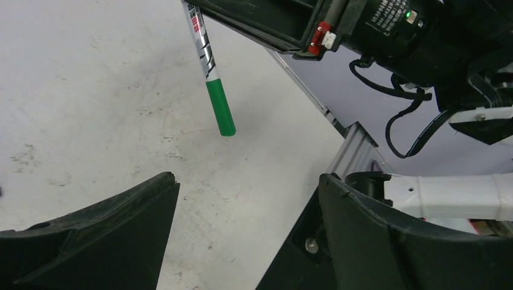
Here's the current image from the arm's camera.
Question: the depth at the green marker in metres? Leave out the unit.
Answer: 0.160

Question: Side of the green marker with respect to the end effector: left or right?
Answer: left

